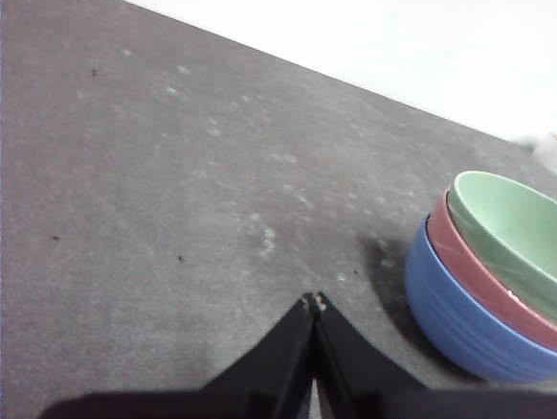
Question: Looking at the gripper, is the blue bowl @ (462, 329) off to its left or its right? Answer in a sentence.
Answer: Aligning the TCP with the blue bowl @ (462, 329) requires a shift to the right.

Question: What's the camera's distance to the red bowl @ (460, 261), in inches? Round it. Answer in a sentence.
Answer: Measured from the camera, the red bowl @ (460, 261) is 10 in away.

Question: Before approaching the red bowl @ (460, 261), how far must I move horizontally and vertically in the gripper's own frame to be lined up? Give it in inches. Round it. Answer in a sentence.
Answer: The in-plane displacement from the gripper axis to the red bowl @ (460, 261) amounts to 4 in right and 2 in down.

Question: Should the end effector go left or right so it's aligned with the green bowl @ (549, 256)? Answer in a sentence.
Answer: Relative to the end effector, the green bowl @ (549, 256) falls on the right.

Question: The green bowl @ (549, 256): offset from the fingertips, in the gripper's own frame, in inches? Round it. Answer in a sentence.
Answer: Using the gripper's own axes, the move from the fingertips to the green bowl @ (549, 256) is 8 in right, 3 in down and 9 in forward.

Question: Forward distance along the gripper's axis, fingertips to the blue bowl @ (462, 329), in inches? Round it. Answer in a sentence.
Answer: The axial distance from the jaws to the blue bowl @ (462, 329) is 5 in.

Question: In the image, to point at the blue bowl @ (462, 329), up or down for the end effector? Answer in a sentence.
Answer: To face the blue bowl @ (462, 329) head-on, the arm should shift in its camera frame down.

